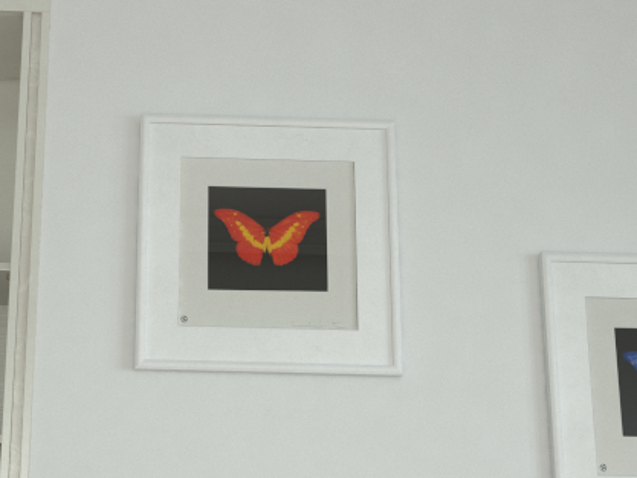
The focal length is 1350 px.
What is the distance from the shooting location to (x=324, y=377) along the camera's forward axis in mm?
2542

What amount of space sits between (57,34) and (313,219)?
0.63 m

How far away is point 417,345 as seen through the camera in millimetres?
2582

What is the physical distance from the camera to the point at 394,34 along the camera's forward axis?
2735 mm

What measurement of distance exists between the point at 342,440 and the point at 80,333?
0.52 meters

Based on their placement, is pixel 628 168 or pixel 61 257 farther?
pixel 628 168

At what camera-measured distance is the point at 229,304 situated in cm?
253

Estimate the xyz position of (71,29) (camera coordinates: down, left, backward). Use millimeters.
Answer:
(-415, 489, -2640)

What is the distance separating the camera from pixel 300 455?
2.50m

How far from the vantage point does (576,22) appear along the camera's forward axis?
280 centimetres

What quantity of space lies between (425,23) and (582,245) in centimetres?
53

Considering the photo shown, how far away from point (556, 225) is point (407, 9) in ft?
1.70

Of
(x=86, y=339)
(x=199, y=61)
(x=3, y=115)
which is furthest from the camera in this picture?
(x=3, y=115)

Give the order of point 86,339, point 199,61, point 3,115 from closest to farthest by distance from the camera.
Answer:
point 86,339
point 199,61
point 3,115

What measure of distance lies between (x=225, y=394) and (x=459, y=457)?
441 millimetres

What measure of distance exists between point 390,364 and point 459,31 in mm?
696

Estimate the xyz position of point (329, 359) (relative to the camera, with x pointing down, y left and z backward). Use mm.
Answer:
(223, -18, -2535)

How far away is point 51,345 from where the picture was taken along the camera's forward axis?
248cm

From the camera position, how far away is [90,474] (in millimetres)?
2435

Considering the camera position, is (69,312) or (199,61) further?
(199,61)

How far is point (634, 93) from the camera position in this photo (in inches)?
109

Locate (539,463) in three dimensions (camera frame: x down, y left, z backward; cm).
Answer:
(41, -40, -256)
